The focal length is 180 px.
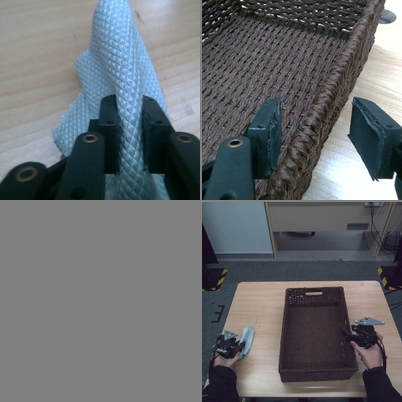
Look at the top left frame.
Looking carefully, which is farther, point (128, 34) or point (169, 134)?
point (128, 34)

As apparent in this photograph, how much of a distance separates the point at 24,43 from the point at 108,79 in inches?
3.89

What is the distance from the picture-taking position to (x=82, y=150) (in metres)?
0.065

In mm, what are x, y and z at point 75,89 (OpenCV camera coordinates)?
(-18, -8, 137)

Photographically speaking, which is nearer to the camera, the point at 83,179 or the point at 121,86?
the point at 83,179

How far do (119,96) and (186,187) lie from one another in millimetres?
49

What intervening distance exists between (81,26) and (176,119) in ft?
0.381

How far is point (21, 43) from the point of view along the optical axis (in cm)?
16.2

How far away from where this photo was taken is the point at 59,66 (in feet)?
0.490

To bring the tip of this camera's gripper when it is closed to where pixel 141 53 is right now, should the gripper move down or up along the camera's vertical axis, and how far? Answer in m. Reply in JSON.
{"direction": "up", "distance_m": 0.040}

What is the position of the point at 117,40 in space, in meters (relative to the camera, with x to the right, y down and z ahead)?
(0.009, -0.031, 0.095)

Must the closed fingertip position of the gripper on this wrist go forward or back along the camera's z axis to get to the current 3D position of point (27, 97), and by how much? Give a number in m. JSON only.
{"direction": "forward", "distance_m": 0.026}

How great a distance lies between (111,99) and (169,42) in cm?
9.3

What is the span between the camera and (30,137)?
4.94 inches

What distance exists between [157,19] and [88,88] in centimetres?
10.3

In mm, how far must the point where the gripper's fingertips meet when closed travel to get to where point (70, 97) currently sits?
43

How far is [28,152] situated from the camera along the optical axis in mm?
121

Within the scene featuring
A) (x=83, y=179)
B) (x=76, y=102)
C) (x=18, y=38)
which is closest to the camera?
(x=83, y=179)

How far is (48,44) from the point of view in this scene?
0.160m

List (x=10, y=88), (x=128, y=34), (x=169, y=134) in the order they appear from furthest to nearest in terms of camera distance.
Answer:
(x=10, y=88) > (x=128, y=34) > (x=169, y=134)

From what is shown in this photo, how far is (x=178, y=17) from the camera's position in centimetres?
16.7

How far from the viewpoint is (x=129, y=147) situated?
82 mm

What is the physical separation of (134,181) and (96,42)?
0.250 feet

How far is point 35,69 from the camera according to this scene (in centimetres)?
14.9

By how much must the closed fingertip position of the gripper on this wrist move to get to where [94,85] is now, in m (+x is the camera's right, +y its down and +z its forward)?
(-0.018, -0.017, 0.003)

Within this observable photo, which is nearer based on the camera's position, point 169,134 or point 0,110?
point 169,134

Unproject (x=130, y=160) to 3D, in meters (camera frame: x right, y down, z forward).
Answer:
(0.014, 0.027, 0.081)
